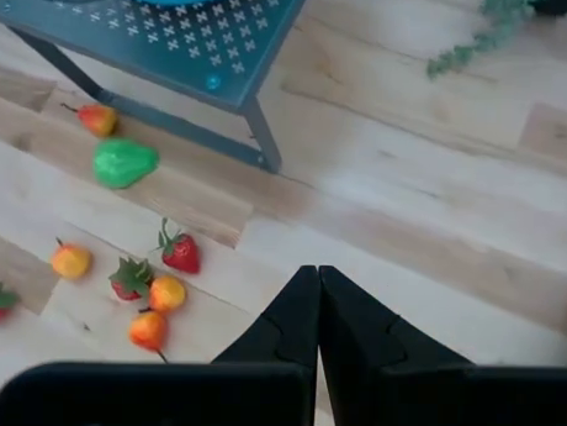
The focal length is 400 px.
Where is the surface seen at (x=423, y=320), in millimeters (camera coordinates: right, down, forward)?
(112, 86, 321)

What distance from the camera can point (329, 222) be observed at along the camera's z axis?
34.9cm

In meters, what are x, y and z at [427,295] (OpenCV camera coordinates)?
(0.116, 0.067, 0.324)

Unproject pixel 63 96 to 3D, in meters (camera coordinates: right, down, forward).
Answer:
(-0.235, -0.124, 0.424)

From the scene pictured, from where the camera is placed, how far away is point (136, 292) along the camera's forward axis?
1.111 ft

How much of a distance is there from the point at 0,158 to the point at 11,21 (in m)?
0.193

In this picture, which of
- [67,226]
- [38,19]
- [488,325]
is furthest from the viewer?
[67,226]

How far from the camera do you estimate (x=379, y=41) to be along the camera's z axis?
1.241 feet

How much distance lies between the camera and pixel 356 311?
0.077 m

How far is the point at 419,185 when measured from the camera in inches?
13.54

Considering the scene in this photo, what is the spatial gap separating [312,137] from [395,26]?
0.134 meters

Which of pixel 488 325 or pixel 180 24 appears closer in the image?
pixel 180 24

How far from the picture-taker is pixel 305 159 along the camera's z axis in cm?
36.5

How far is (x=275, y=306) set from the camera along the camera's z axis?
7.8 centimetres

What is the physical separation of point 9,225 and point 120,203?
0.122 meters

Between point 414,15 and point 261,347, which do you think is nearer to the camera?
point 261,347

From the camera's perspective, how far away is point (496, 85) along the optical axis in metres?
0.351

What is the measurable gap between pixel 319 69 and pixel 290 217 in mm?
146

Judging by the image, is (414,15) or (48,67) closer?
(414,15)

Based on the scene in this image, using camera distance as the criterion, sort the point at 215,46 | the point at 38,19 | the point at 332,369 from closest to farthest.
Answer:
the point at 332,369
the point at 215,46
the point at 38,19

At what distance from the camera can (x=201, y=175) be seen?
1.241 feet

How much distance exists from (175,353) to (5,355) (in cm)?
17.0

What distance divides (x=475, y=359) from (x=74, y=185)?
0.394 metres
